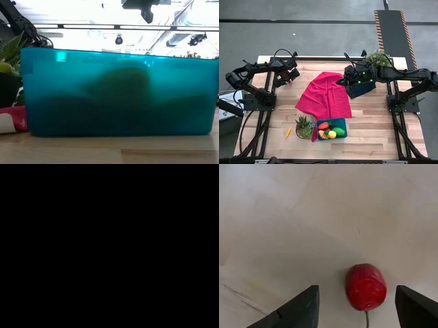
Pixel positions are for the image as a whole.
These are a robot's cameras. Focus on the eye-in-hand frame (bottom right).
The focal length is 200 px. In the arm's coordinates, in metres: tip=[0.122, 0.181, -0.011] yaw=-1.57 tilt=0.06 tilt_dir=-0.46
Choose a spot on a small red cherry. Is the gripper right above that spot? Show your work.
Small red cherry: at (366, 287)
Spot straight below the gripper: (361, 295)
Error right in the picture ≈ 0.001 m
Error up in the picture ≈ 0.009 m
Picture right, in the arm's axes = (cos(yaw), sin(yaw)) = (cos(-1.57), sin(-1.57)) = (0.001, -1.000)
Picture up, in the arm's axes = (-sin(yaw), cos(yaw)) = (1.000, 0.001)
Move = error right * picture right + error up * picture up = 0.001 * (0.001, -1.000) + 0.009 * (1.000, 0.001) = (0.009, -0.001) m
Goal = tip + move = (0.122, 0.181) + (0.009, -0.001) = (0.131, 0.180) m
Length of the move = sqrt(0.009^2 + (-0.001)^2) = 0.009 m
Lined up (within 0.02 m)? 0.009 < 0.02, so yes
